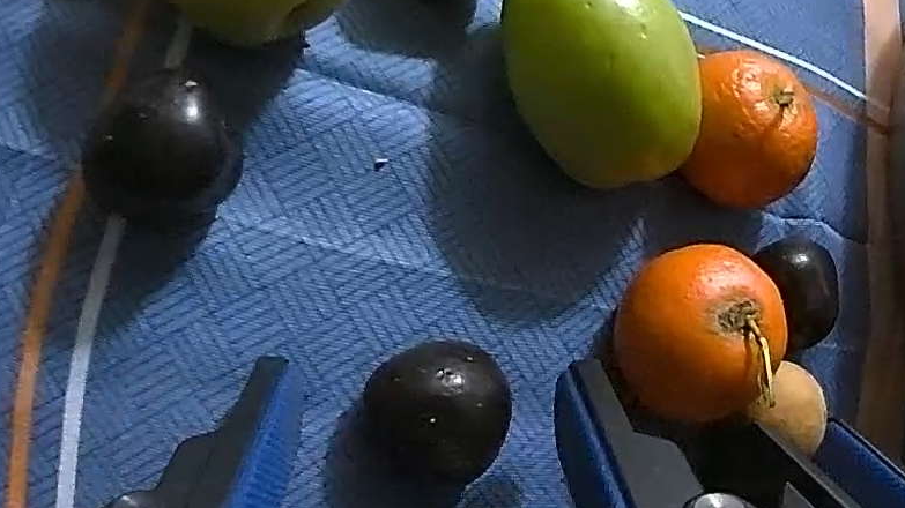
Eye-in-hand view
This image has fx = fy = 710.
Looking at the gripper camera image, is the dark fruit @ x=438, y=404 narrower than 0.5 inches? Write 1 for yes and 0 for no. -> 0
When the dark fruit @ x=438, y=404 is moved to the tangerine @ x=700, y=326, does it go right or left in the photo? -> Right
